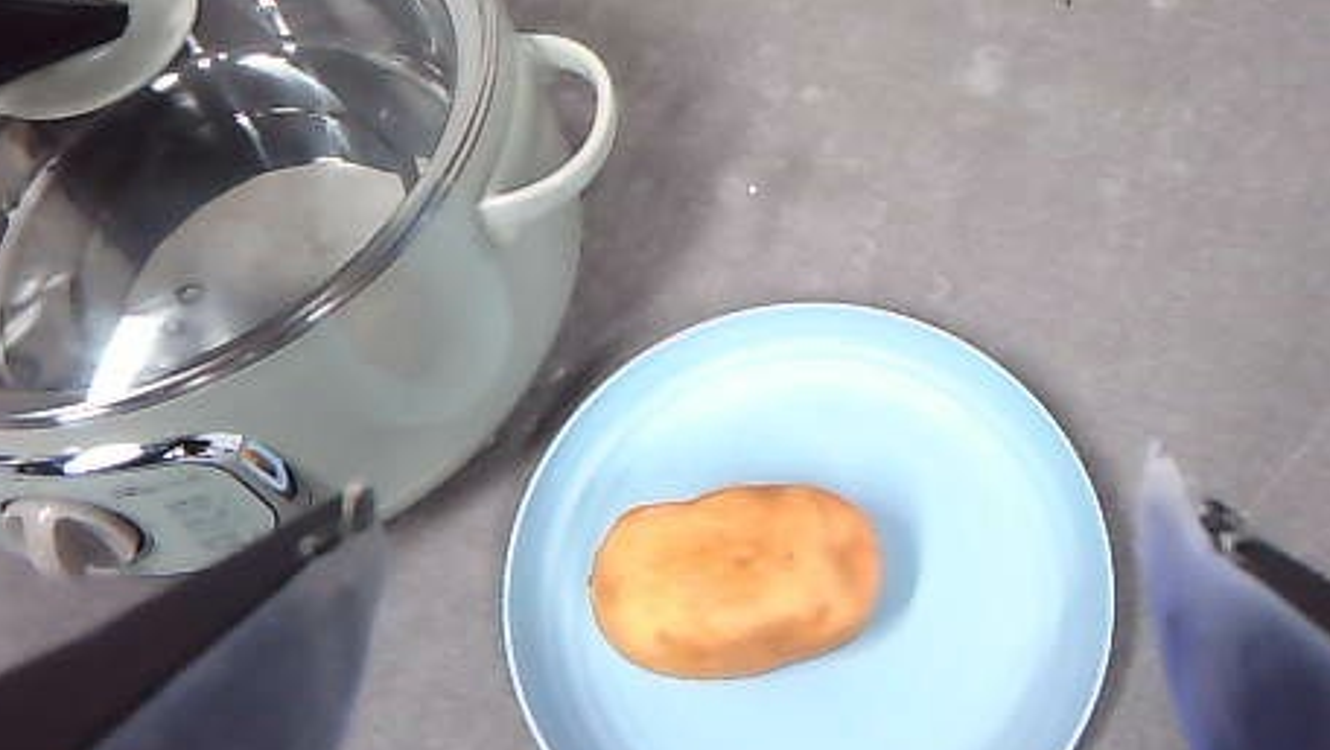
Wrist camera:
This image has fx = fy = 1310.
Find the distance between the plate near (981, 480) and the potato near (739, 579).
10.7 centimeters
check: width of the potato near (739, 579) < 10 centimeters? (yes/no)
yes
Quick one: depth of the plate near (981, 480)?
46.2 centimeters
